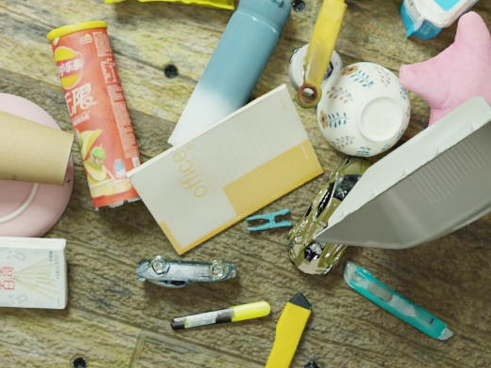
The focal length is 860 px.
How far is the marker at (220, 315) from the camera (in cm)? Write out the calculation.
Edges: (170, 324), (270, 307)
Physical size across the line of sight ≈ 12.4 cm
Apparent size = sqrt((270 - 170)^2 + (324 - 307)^2) = 101 px
Distance = focal length * physical size / apparent size = 860 * 12.4 / 101 = 105.6 cm
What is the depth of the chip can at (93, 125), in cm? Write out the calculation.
Edges: (73, 24), (121, 205)
Physical size across the line of sight ≈ 22.1 cm
Apparent size = sqrt((121 - 73)^2 + (205 - 24)^2) = 187 px
Distance = focal length * physical size / apparent size = 860 * 22.1 / 187 = 101.6 cm
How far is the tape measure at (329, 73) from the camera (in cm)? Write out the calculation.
Edges: (287, 67), (343, 67)
Physical size across the line of sight ≈ 6.7 cm
Apparent size = 343 - 287 = 56 px
Distance = focal length * physical size / apparent size = 860 * 6.7 / 56 = 102.9 cm
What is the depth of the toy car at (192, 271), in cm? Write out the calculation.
Edges: (135, 269), (236, 276)
Physical size across the line of sight ≈ 12.1 cm
Apparent size = sqrt((236 - 135)^2 + (276 - 269)^2) = 101 px
Distance = focal length * physical size / apparent size = 860 * 12.1 / 101 = 103.0 cm
